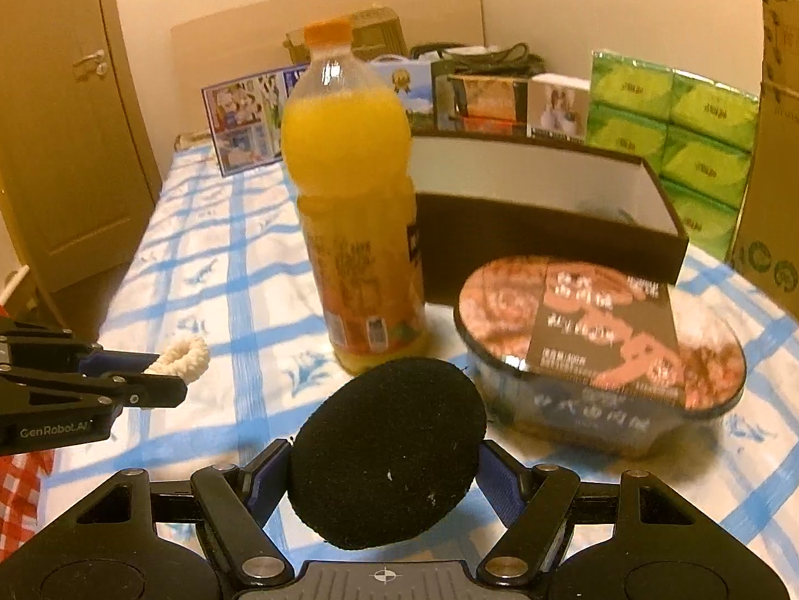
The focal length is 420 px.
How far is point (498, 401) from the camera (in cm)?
28.4
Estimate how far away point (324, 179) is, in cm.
24.6
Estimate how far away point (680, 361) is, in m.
0.210
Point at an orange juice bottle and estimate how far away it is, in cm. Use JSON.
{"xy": [346, 130], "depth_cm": 22.7}
